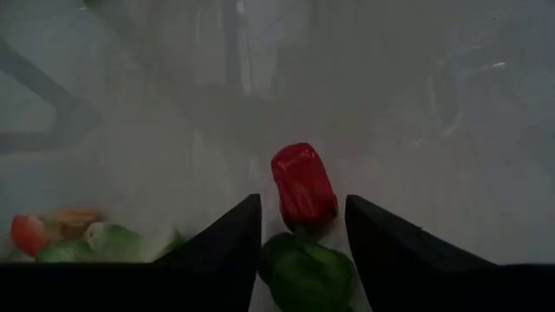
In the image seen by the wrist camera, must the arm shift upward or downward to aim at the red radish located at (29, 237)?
Down.
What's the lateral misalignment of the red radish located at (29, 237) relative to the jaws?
Left 112 millimeters.
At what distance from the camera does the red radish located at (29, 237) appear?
112 millimeters.
